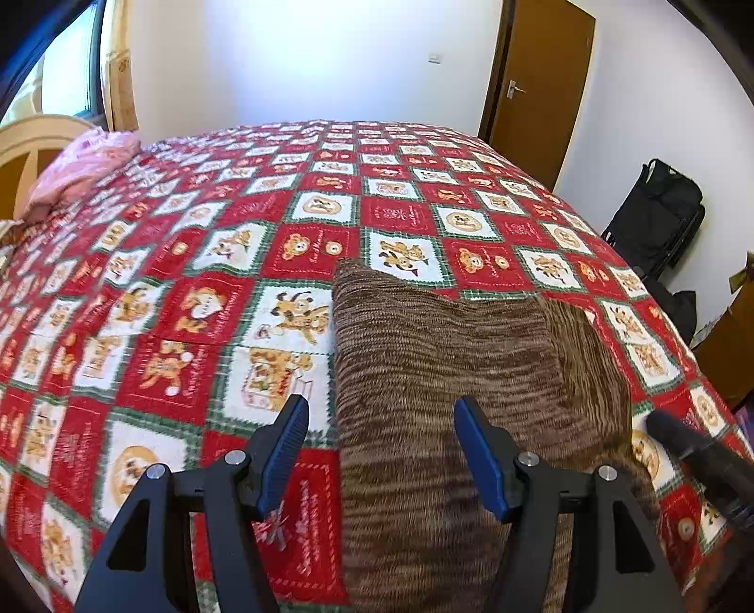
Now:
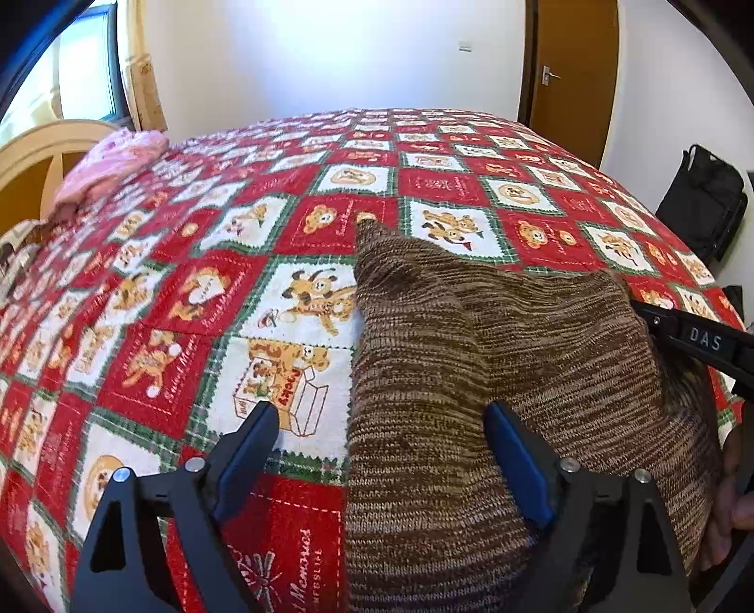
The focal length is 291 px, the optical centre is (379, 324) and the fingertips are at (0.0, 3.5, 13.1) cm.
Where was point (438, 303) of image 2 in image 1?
[396, 322]
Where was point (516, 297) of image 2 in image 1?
[452, 315]
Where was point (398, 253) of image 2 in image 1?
[366, 281]
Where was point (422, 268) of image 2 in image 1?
[383, 293]
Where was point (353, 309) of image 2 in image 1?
[327, 325]
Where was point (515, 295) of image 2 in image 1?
[451, 314]
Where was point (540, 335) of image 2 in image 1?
[469, 341]
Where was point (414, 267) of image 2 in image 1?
[377, 292]
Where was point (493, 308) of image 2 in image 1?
[434, 324]
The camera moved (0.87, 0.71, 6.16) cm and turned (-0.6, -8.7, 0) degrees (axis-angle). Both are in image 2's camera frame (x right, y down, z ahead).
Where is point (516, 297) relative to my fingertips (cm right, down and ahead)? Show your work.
Match in image 1: (452, 315)
Lens distortion: too large to triangulate
Estimated depth ~ 13.3 cm
Right of the camera ~ 6.8 cm
Down from the camera ~ -1.4 cm
From the fingertips = (right, down, depth) - fingertips = (6.8, -1.4, 13.3) - (0.0, 3.5, 13.1) = (6.8, -4.9, 0.2) cm
Between the fingers? no
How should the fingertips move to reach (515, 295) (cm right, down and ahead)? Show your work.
Match in image 1: (451, 314)
Lens distortion: too large to triangulate
Estimated depth ~ 13.3 cm
Right of the camera ~ 6.8 cm
Down from the camera ~ -1.5 cm
From the fingertips = (right, down, depth) - fingertips = (6.8, -1.5, 13.3) - (0.0, 3.5, 13.1) = (6.8, -5.0, 0.2) cm
Between the fingers? no
